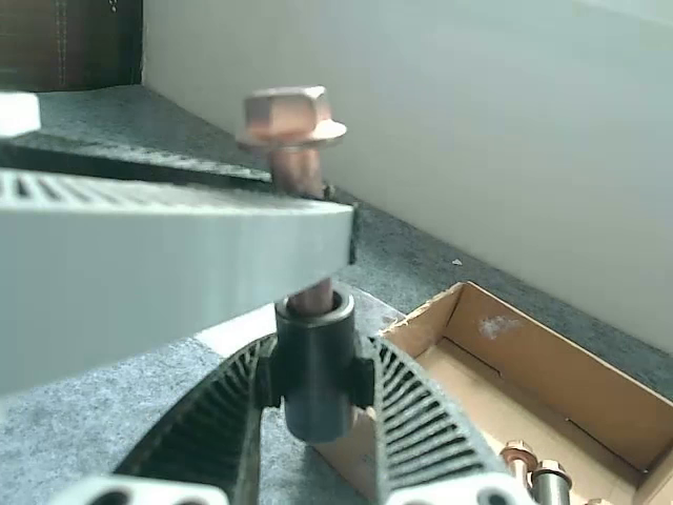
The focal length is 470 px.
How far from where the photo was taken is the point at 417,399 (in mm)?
98

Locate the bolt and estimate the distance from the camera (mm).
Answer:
(287, 118), 85 mm

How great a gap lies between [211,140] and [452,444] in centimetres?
59.0

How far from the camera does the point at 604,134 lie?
0.397 m

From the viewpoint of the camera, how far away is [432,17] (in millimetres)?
441

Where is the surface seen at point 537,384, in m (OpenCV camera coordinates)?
(0.128, 0.089, 0.323)

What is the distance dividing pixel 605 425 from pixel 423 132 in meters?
0.310

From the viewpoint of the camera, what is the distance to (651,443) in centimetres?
28.4

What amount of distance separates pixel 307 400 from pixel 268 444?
16.1cm

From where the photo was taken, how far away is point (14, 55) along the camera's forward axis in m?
0.582

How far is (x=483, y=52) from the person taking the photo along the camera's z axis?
0.427m

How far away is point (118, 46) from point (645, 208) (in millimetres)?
693

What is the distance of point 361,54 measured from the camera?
0.496m

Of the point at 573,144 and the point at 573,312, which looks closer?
the point at 573,144

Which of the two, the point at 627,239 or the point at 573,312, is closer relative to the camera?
the point at 627,239

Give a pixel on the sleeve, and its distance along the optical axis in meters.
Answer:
(314, 362), 0.107 meters

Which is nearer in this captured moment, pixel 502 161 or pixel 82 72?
pixel 502 161

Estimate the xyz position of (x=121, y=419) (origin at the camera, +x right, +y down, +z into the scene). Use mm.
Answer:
(-117, 86, 246)

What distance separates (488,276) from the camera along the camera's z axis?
46.9 centimetres
